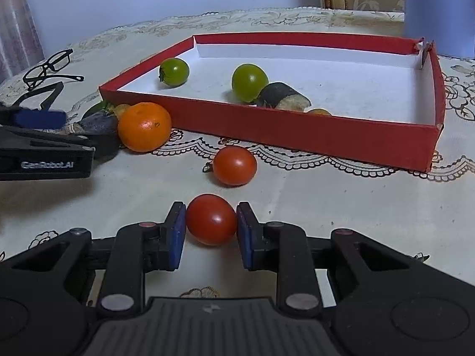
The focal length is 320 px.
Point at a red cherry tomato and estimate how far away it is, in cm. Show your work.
Location: (210, 215)
Edges: (211, 194), (211, 245)
Size in the image = 245 − 194 = 51 px
Physical size ≈ 2.3 cm
Distance from the camera = focal length × physical size ÷ size in the image = 320 × 2.3 ÷ 51 = 14.4 cm
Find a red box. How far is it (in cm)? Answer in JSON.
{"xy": [383, 94], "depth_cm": 26.5}
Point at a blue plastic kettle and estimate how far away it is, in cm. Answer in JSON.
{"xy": [453, 7], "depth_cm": 29.5}
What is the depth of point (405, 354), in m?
0.036
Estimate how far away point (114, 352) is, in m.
0.042
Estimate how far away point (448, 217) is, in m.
0.139
